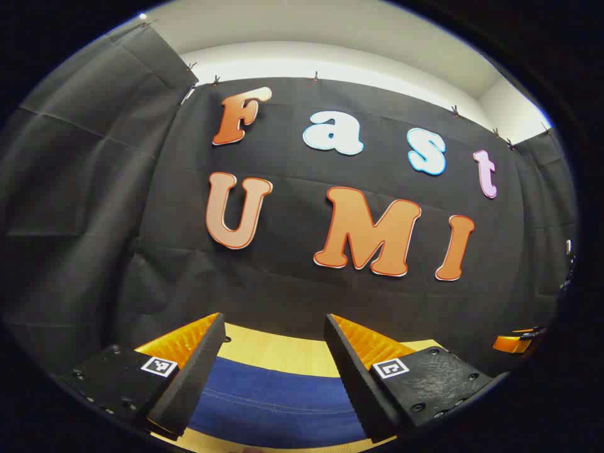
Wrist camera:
<question>depth from camera for pixel (379, 302)
Measure in centimetres.</question>
<answer>66.1 cm</answer>
<question>Is pixel (123, 175) or is pixel (150, 288) the farther one from the camera?</question>
<answer>pixel (150, 288)</answer>
<question>does pixel (315, 237) sit further than 30 cm away from the lens
(Y/N)</question>
<answer>Y</answer>
<question>Work out how far pixel (221, 185) is from the camera's viewpoint. Measure in centimetres.</question>
<answer>66.0 cm</answer>
<question>Estimate depth: pixel (368, 131). Measure in centimetres.</question>
<answer>59.9 cm</answer>
<question>Estimate the distance between the camera and pixel (321, 268). Measure in centimetres.</question>
<answer>66.7 cm</answer>
